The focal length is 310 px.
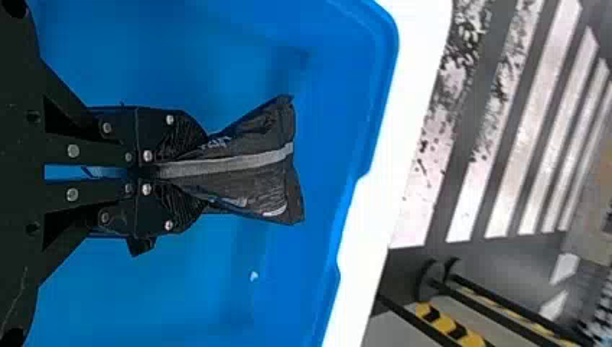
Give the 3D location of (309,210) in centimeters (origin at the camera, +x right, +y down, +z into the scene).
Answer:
(0.3, 3.3, 27.0)

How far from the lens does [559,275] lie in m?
5.37

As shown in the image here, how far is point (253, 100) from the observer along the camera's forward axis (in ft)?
0.83

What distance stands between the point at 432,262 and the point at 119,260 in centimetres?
235.0

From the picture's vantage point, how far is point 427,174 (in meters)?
1.92

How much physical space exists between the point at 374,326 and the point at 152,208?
2136 millimetres

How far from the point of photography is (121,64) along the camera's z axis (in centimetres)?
19.2

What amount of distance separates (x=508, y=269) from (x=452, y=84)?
2.69 meters

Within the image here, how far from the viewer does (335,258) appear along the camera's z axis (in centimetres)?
26.2

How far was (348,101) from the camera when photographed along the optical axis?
0.817 ft

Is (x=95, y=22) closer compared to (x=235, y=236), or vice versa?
(x=95, y=22)

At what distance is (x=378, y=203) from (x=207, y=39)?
10.66 inches

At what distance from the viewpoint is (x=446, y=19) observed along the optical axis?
392mm

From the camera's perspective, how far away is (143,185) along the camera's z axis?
13.5 cm

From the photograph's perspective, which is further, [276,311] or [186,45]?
[276,311]

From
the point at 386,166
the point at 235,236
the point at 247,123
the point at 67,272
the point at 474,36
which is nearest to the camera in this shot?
the point at 247,123

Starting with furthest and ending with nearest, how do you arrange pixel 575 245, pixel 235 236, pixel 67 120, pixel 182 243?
pixel 575 245
pixel 235 236
pixel 182 243
pixel 67 120

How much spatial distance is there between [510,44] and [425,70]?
7.685 ft

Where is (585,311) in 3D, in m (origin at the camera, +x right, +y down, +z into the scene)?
(6.568, 3.282, 7.305)

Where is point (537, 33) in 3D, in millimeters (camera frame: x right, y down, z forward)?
(1809, -1082, 2418)

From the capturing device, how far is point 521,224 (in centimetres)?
338.0

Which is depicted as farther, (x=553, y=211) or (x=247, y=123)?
(x=553, y=211)

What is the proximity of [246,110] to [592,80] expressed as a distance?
5.00 meters
